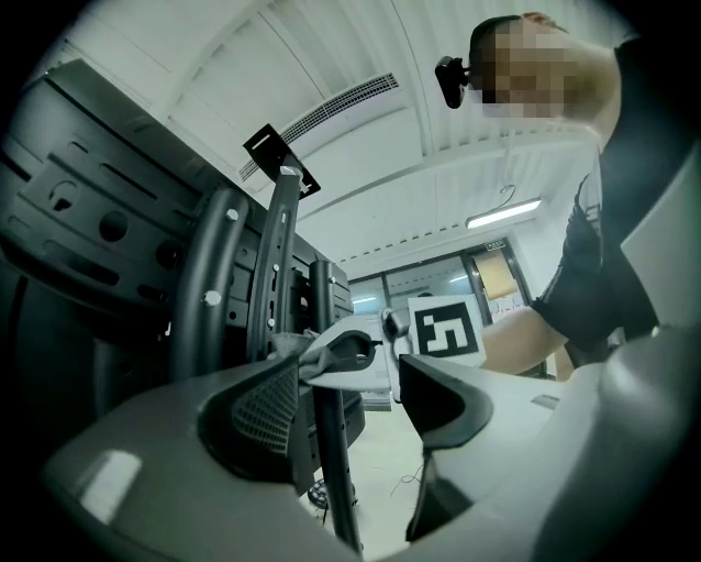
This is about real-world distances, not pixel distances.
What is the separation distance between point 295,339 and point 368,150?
1418 millimetres

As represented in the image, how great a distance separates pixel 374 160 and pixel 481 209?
227.4 centimetres

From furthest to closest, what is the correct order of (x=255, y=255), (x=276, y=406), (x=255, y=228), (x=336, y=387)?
(x=255, y=228) > (x=255, y=255) > (x=336, y=387) > (x=276, y=406)

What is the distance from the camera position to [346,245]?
9.787ft

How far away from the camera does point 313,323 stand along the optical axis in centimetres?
29.8

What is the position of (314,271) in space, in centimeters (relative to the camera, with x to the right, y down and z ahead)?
(-7.3, -2.0, 33.3)

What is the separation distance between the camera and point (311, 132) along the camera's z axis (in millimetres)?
902

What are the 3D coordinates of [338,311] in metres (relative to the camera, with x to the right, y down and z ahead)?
(-0.031, 0.084, 0.447)

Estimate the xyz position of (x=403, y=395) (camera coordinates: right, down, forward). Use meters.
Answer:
(0.031, 0.066, 0.082)

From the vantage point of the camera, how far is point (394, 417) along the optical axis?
7.450 ft

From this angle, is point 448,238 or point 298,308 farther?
point 448,238

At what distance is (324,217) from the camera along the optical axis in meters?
2.19

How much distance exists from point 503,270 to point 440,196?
1.99m

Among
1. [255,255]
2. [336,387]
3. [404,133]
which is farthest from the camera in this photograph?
[404,133]

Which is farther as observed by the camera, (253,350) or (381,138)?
(381,138)

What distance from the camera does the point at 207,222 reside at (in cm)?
13.3

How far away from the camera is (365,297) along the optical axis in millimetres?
3667

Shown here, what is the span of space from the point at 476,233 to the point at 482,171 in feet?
4.32

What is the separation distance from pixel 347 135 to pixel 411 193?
1249mm

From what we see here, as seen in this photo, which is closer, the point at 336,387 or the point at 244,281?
the point at 336,387

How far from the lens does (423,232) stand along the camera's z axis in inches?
110.68

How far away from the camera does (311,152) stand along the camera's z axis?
1.05 metres

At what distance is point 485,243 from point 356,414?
12.041ft
